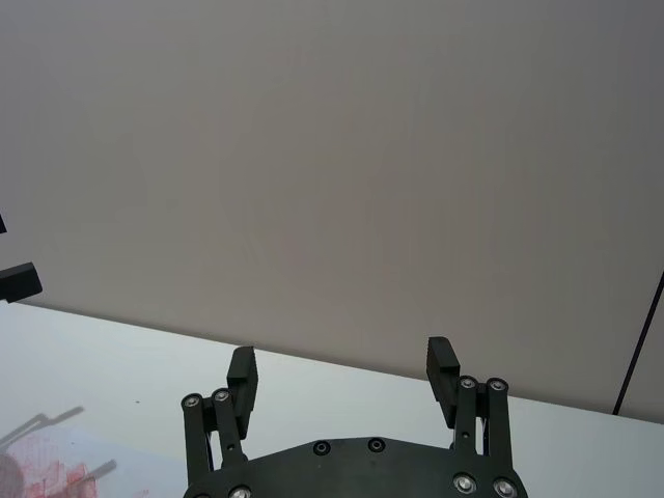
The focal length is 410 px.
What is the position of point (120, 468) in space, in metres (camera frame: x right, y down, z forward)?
(-0.173, 0.181, 0.333)

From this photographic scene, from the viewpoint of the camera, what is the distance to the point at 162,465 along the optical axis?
0.34 m

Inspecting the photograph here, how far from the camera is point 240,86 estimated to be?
363mm

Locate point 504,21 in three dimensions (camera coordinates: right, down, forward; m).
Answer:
(0.122, -0.160, 0.284)

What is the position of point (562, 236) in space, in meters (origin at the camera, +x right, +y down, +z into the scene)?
(0.192, -0.011, 0.336)

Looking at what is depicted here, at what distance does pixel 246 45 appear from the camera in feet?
1.13

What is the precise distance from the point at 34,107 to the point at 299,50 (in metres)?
0.32

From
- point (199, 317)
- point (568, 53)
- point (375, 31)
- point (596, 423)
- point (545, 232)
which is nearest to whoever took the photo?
point (568, 53)

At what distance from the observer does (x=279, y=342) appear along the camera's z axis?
1.594 feet

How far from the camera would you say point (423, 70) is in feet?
1.03

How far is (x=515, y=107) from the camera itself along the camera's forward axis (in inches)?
12.04

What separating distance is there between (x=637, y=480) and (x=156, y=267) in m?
0.52

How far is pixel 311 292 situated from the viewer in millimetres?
440

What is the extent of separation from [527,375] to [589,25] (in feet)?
1.01

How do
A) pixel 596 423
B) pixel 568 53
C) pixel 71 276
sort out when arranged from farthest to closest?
pixel 71 276, pixel 596 423, pixel 568 53

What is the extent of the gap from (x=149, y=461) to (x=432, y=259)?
30.1 centimetres

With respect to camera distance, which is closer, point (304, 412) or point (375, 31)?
point (375, 31)

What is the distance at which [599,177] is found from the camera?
12.18 inches

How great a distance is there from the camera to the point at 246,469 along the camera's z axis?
0.10 metres

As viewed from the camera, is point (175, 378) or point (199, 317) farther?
point (199, 317)

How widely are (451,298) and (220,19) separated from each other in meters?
0.32

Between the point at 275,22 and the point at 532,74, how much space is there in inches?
7.99

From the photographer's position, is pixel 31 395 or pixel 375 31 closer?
pixel 375 31
